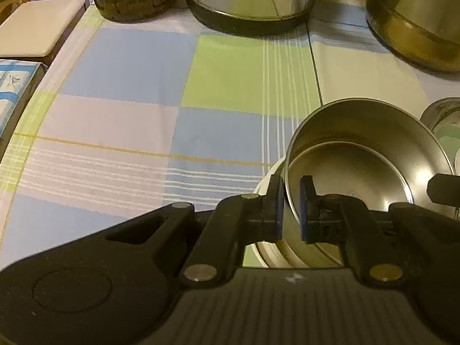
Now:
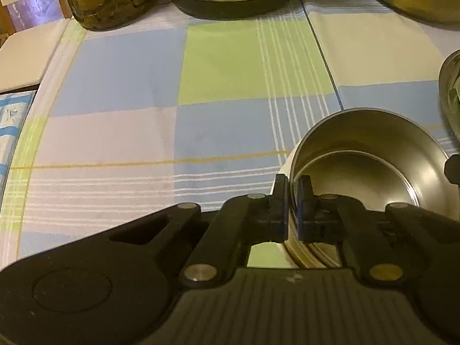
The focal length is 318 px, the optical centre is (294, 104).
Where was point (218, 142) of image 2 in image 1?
[211, 146]
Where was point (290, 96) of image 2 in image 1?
[282, 116]
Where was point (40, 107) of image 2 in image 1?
[51, 82]
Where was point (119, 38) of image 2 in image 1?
[134, 33]
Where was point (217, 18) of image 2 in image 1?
[228, 31]
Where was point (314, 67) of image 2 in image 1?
[308, 94]
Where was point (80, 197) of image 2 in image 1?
[77, 172]
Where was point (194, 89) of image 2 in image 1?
[197, 95]
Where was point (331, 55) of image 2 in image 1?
[326, 85]
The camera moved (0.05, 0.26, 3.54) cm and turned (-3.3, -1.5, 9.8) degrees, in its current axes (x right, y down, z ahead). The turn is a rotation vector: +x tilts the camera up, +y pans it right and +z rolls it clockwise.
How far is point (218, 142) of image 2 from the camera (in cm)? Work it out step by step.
Match in image 1: (211, 146)
Lens distortion: small
With the camera's turn undone = (211, 146) rotated by (3.3, 1.5, -9.8) degrees = (227, 140)
Parallax in x = 227 − 218 = 9 px, too small to triangulate
Depth by eye ≈ 30.5 cm
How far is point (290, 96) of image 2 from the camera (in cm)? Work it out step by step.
Match in image 1: (282, 116)
Lens distortion: small
With the camera's turn undone = (282, 116) rotated by (3.3, 1.5, -9.8) degrees = (291, 99)
Parallax in y = 99 − 96 = 3 px, too small to triangulate
Depth by eye ≈ 34.9 cm
